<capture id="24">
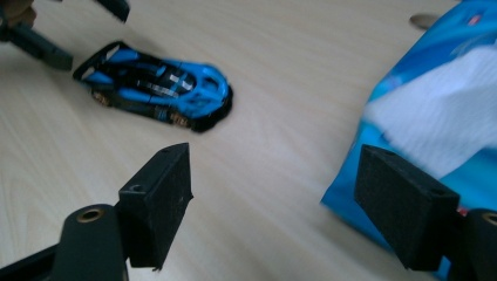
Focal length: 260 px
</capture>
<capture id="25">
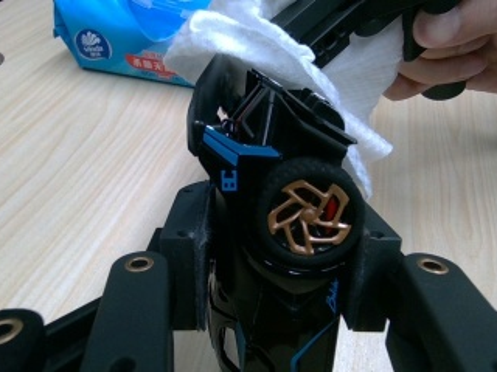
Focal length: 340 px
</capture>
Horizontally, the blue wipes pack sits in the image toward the left.
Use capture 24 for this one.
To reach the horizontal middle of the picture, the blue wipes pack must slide left.
